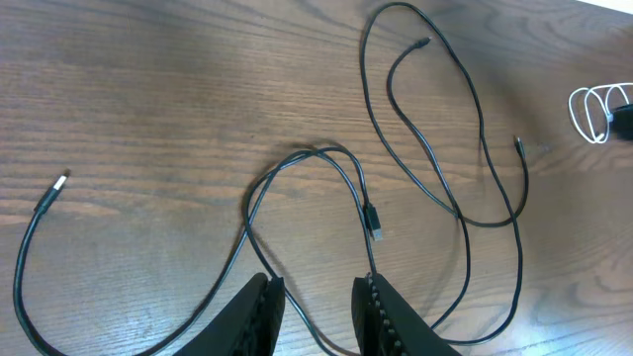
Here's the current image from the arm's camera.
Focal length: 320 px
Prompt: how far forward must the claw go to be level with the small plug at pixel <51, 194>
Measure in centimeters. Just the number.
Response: 16.9

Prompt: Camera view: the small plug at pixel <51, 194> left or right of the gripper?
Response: left

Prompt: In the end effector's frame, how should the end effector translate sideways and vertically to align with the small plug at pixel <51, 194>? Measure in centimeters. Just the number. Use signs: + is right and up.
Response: -23.1, -6.1

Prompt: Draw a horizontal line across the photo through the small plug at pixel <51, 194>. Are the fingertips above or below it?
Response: below

